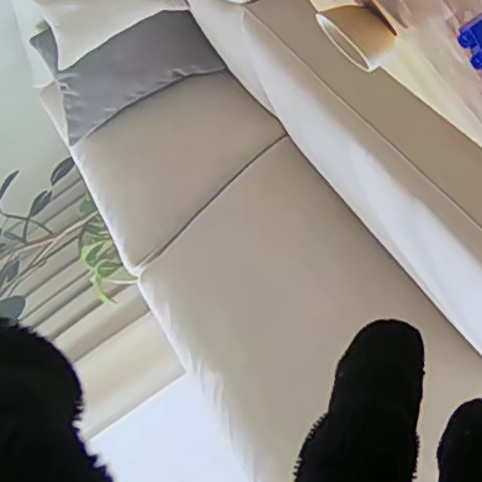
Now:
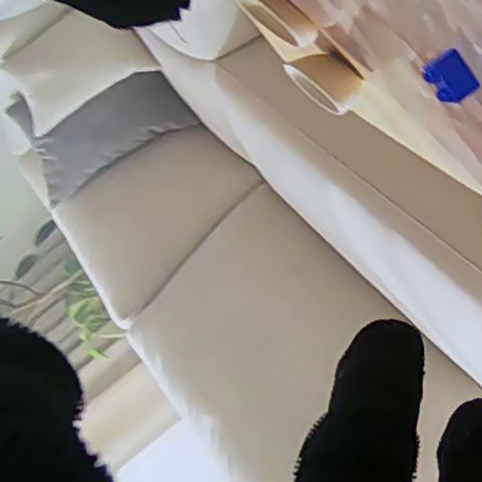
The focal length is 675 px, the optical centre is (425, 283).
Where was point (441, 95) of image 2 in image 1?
[476, 61]
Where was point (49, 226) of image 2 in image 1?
[67, 163]
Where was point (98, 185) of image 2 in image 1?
[117, 125]
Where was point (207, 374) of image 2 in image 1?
[215, 329]
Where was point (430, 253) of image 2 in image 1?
[452, 224]
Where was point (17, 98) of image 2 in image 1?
[43, 28]
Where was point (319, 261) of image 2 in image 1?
[337, 224]
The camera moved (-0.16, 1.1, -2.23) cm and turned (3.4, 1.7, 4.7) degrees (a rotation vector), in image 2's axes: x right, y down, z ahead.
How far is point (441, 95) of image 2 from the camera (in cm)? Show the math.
Same point in image 1: (476, 61)
Lens distortion: small
Without the rotation = (476, 61) rotated by (-3.4, -1.7, -4.7) degrees = (439, 102)
Shift in y = 102 - 95 = 7 px, too small to triangulate
Depth ≈ 44.8 cm
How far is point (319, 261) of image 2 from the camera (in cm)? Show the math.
Same point in image 1: (337, 224)
Lens distortion: small
Without the rotation = (337, 224) rotated by (-3.4, -1.7, -4.7) degrees = (314, 272)
Shift in y = 272 - 261 = 11 px
Pixels from centre = 272 - 283 = -11 px
Depth = (focal length * move down - pixels from centre * move ahead) / shift = (675 * 1.1 - (-11) * (-2.23)) / 11 = (742.5 - 24.53) / 11 = 717.97 / 11 = 65.3 cm
